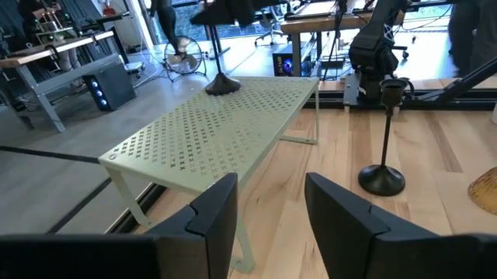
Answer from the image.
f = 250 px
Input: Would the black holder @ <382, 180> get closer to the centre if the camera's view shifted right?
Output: yes
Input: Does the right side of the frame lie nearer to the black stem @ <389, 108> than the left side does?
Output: yes
